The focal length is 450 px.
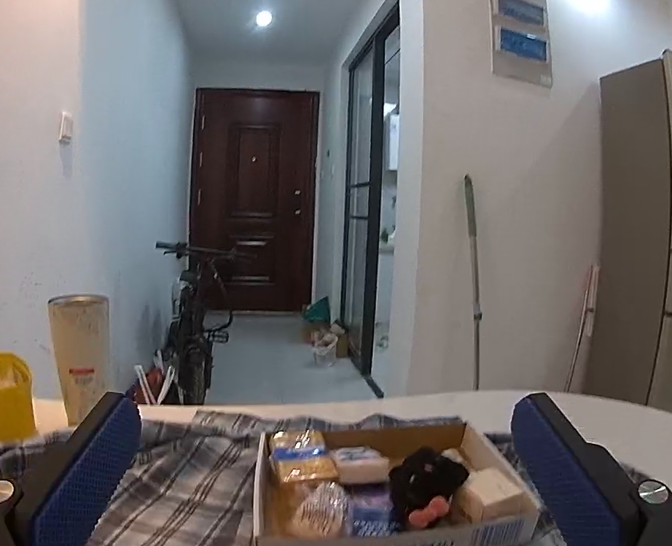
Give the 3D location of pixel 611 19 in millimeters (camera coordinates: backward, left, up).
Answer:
(-1745, -1456, 1320)

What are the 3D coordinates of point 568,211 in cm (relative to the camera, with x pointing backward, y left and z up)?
(-181.0, -104.8, 27.4)

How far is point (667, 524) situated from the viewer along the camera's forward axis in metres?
0.053

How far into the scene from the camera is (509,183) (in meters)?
1.739

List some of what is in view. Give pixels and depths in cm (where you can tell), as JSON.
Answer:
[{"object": "yellow pack", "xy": [299, 458], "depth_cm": 40.2}, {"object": "tall tumbler", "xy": [79, 356], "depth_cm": 47.6}, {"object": "shallow cardboard box", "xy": [499, 539], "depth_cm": 31.3}, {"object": "bicycle", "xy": [197, 327]}, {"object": "black hair scrunchie", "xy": [426, 477], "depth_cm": 34.7}, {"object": "fridge", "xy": [670, 240], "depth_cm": 142.1}]

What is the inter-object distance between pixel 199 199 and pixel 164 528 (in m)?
4.049

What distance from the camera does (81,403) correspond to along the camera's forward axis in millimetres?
481

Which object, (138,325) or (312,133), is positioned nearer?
(138,325)

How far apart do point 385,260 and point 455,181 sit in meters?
1.137

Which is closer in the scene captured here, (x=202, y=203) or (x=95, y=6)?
(x=95, y=6)

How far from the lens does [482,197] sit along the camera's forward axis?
1.723 meters

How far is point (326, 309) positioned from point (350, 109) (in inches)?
62.32

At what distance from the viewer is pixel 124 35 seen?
164.0 centimetres

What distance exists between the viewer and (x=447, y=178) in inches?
66.52

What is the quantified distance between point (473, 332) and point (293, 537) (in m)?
1.595

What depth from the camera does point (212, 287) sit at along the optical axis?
4.222m

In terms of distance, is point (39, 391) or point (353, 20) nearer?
point (39, 391)

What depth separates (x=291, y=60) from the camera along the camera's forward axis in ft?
12.836
